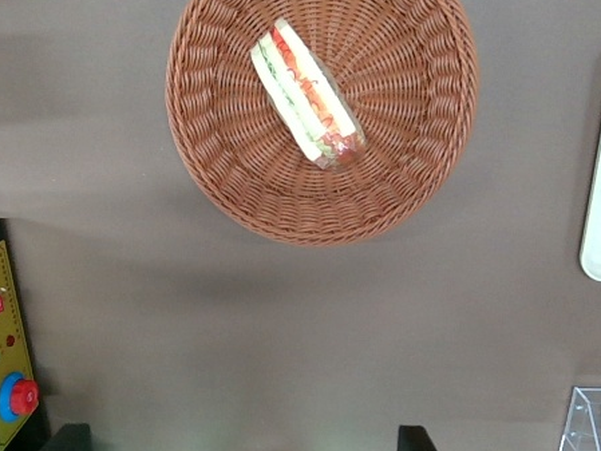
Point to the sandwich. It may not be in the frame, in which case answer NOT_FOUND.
(307, 95)
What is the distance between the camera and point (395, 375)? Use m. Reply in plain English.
Point (395, 375) appears at a camera distance of 0.654 meters.
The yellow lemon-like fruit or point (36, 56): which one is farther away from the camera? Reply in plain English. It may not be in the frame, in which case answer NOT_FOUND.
NOT_FOUND
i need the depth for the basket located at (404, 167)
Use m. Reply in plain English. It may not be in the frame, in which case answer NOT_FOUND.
The basket located at (404, 167) has a depth from the camera of 0.557 meters.
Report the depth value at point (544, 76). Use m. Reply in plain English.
From the lens, point (544, 76) is about 0.546 meters away.
